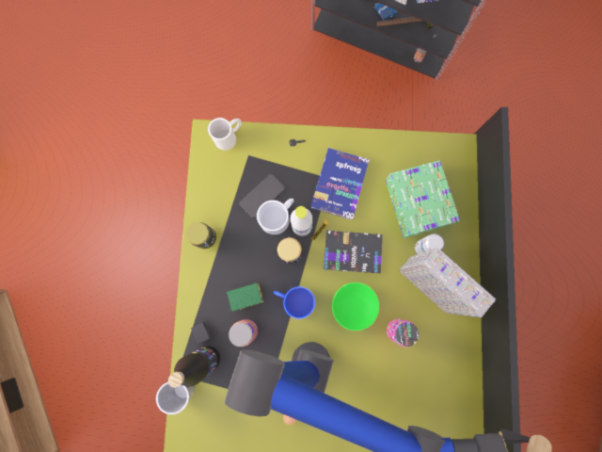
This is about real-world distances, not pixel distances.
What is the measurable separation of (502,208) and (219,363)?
0.922 metres

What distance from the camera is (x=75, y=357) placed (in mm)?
2139

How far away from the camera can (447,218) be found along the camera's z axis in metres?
1.238

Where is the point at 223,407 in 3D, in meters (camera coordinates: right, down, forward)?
(-0.221, 0.520, 1.237)

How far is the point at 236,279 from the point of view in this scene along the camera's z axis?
1293 mm

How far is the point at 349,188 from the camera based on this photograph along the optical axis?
1308 millimetres

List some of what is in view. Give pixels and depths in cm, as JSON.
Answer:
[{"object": "sponge", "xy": [245, 297], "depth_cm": 124.5}, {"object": "phone", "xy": [261, 195], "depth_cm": 132.4}, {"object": "bowl", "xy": [356, 306], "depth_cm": 127.1}, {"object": "box", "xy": [447, 283], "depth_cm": 100.8}]

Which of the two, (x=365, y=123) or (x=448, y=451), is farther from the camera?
(x=365, y=123)

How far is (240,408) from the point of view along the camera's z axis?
30.16 inches

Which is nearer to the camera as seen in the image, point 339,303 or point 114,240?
point 339,303

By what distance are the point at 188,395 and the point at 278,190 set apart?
2.055 feet

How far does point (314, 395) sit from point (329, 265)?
19.72 inches

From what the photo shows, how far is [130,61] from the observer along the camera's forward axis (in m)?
2.379

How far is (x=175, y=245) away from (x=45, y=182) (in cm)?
74.2

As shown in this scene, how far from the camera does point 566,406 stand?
2.053 meters

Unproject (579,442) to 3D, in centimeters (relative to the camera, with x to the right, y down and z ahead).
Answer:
(140.2, 108.7, 202.5)

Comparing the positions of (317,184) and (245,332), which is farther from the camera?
(317,184)

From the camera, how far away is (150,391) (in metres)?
2.107
